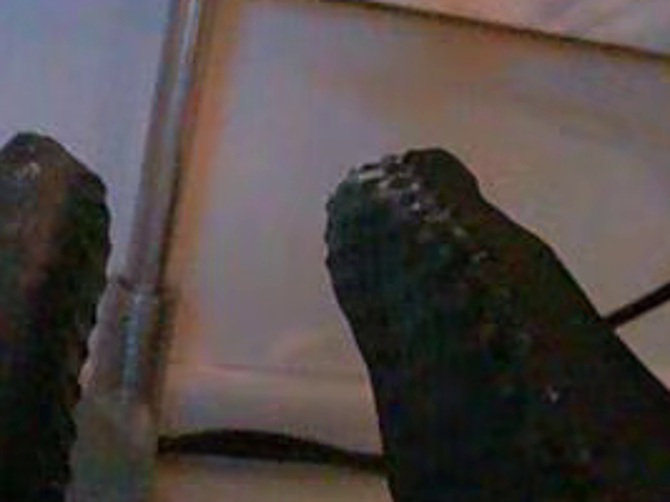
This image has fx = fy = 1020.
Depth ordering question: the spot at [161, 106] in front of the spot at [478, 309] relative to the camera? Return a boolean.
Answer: false
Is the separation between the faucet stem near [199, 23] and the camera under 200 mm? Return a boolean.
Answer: false
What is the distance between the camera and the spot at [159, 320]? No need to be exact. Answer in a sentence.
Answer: In camera coordinates, the spot at [159, 320] has a depth of 356 mm.
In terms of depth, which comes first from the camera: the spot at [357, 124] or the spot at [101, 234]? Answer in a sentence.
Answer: Between the spot at [357, 124] and the spot at [101, 234], the one more in the foreground is the spot at [101, 234].
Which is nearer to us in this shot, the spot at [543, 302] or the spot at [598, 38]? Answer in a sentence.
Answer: Of the spot at [543, 302] and the spot at [598, 38], the camera is closer to the spot at [543, 302].
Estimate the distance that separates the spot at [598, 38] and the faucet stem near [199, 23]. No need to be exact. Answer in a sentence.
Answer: The straight-line distance between the spot at [598, 38] and the faucet stem near [199, 23] is 179 mm.
